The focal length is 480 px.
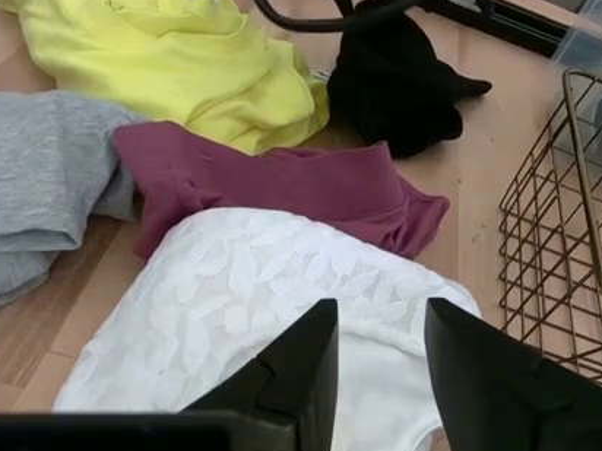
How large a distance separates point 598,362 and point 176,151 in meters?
0.314

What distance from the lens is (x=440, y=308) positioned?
96mm

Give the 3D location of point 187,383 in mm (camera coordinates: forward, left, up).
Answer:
(176, 41, -58)

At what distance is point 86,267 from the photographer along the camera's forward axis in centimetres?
28.5

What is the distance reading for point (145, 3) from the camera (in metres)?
0.388

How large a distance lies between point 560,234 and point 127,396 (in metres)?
0.374

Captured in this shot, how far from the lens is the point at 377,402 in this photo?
207 mm

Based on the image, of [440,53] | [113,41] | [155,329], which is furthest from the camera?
[440,53]

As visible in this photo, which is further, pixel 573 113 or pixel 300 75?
pixel 300 75

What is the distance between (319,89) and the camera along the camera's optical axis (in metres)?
0.395

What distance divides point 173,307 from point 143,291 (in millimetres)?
22

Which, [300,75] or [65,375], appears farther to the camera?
[300,75]

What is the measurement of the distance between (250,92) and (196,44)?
0.172 ft

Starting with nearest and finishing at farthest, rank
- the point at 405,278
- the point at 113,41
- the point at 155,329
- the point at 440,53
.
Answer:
the point at 155,329, the point at 405,278, the point at 113,41, the point at 440,53

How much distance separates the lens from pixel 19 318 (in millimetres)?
259

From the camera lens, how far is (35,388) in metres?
0.239

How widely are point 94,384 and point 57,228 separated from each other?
0.096m

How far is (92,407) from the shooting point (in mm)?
180

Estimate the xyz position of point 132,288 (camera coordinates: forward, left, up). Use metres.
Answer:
(0.226, 0.079, -0.030)

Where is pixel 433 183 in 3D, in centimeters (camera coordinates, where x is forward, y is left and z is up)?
(40.3, -11.5, 3.7)

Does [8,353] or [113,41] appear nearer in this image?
[8,353]

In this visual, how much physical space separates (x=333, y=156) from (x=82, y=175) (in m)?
0.145

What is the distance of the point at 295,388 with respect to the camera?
0.210 ft
